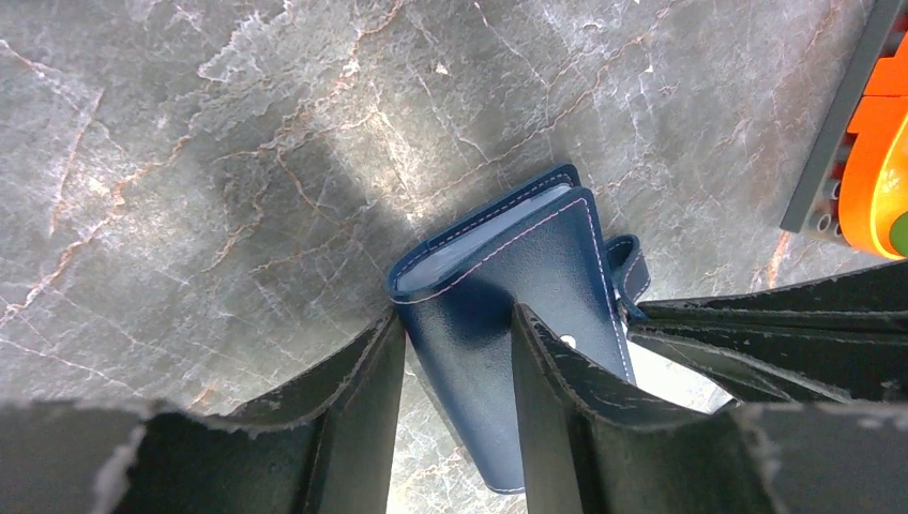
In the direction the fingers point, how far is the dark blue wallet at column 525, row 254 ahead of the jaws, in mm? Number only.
11

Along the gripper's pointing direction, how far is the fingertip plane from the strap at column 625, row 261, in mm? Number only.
27

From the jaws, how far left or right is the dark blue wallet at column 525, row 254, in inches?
right 0.8

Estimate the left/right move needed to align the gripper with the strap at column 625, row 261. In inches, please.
right 2.5

